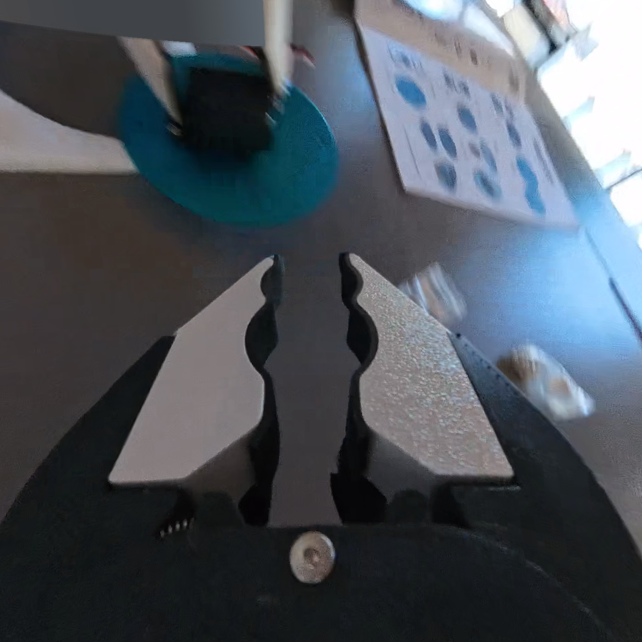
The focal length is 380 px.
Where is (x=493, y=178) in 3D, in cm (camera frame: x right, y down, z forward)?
(17.7, -14.9, 38.0)

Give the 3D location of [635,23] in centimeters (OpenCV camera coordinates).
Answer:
(228.8, -218.1, 260.8)

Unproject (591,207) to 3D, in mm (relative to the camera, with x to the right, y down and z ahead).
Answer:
(352, -151, 486)

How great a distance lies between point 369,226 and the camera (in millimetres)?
263

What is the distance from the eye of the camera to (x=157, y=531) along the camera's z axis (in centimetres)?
5.9

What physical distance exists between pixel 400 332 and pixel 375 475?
0.04 m

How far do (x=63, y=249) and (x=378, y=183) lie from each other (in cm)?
21.3

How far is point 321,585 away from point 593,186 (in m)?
0.65

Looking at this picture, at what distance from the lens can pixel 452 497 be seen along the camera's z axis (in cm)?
6.4

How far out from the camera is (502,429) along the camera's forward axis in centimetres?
7.4

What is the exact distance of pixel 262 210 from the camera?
19.2 centimetres

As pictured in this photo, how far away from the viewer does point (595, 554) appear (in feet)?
0.19

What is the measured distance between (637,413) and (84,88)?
1.593ft

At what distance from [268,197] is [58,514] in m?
0.17

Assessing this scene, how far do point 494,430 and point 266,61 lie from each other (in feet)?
0.62

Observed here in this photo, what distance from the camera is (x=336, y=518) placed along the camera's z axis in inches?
7.17

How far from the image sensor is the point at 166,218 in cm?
18.8

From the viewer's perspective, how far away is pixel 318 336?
21.1 centimetres
